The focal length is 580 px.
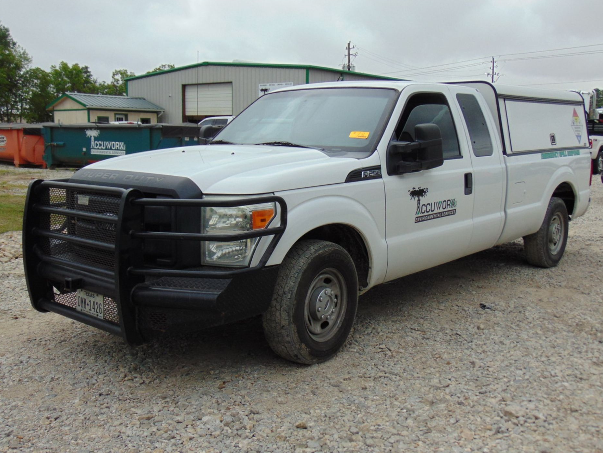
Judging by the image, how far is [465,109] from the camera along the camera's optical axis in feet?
18.0

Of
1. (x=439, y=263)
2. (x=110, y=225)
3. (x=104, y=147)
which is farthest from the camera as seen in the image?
(x=104, y=147)

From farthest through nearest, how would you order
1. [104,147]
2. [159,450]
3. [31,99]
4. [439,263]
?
1. [31,99]
2. [104,147]
3. [439,263]
4. [159,450]

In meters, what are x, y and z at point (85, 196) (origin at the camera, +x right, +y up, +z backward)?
(-1.40, 0.20, -3.79)

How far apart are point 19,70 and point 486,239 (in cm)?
6832

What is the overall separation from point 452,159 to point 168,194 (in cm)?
270

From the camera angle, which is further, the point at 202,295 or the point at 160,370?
the point at 160,370

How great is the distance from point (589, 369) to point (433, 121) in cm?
235

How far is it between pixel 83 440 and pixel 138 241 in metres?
1.12

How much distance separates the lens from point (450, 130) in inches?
205

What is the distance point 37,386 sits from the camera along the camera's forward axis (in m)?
3.73

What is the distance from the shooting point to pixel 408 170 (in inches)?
175

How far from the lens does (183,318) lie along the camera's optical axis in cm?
342

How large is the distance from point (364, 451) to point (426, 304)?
2672 mm

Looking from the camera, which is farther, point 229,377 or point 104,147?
point 104,147

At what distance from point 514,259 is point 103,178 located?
5.35 m

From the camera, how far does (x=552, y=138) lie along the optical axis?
678cm

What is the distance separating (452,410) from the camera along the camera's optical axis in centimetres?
344

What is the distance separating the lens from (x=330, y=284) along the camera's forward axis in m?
4.12

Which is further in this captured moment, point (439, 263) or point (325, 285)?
point (439, 263)

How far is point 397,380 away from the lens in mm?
3844

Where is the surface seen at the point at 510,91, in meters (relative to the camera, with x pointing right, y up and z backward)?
(2.17, 1.41, -6.09)

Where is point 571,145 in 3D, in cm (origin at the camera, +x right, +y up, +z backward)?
(329, 99, -712)
